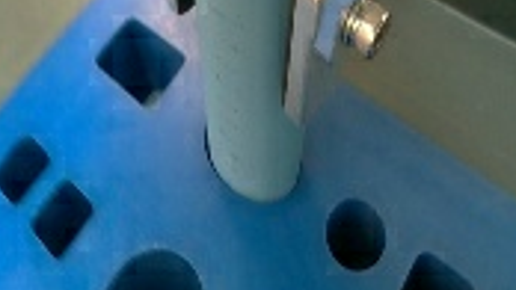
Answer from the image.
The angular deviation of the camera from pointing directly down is 31°.
